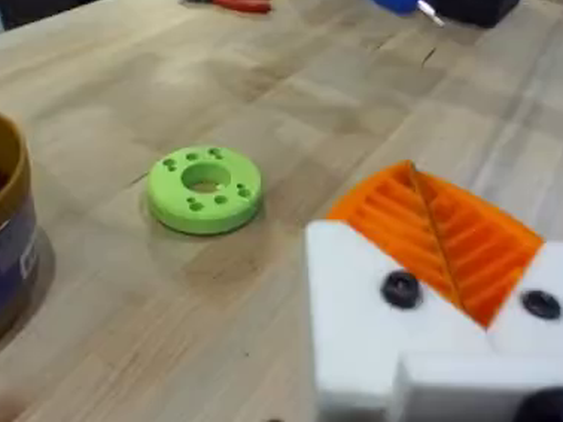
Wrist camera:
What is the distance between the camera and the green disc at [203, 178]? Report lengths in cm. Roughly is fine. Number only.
43

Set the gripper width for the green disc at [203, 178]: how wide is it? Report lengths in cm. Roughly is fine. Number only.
8

